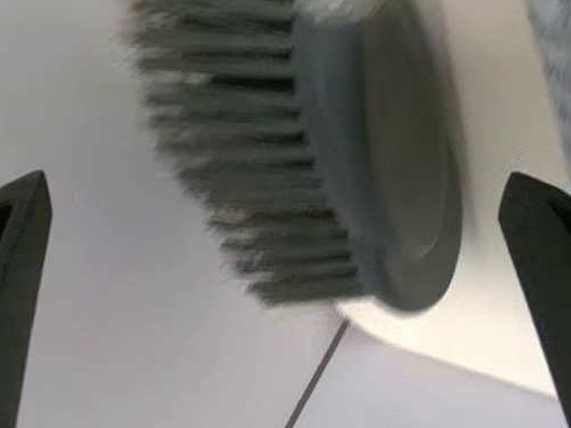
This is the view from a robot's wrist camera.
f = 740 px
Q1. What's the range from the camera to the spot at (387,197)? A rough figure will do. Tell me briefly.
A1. 198 millimetres.

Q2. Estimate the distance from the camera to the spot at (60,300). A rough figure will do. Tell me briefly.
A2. Roughly 268 millimetres.

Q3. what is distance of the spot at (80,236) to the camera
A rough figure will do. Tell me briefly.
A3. I'd estimate 269 millimetres.

